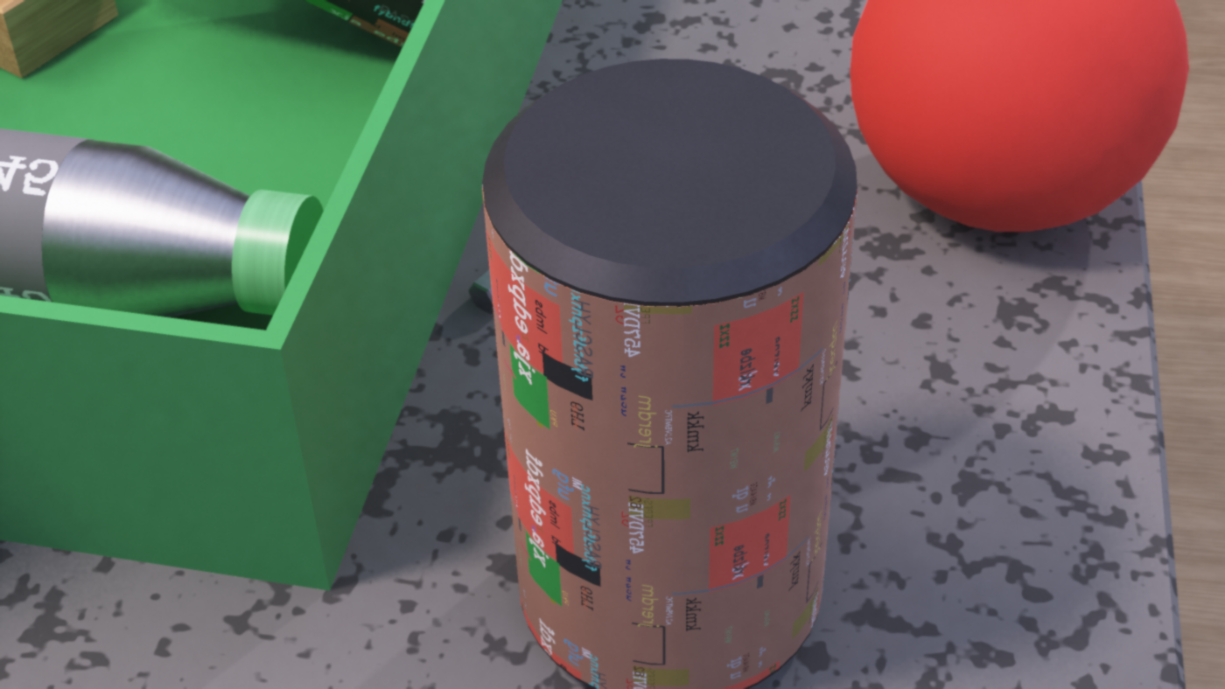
Question: Estimate the camera's range to the can seen at (670, 366). In cm, please.
Answer: 32.2 centimeters

Question: Identify whichever of the spot at (1221, 66) and the bottle seen at (140, 230) lies farther from the camera.
Answer: the spot at (1221, 66)

Question: Depth to the spot at (443, 523), please. In cm, please.
Answer: 43.3 centimeters

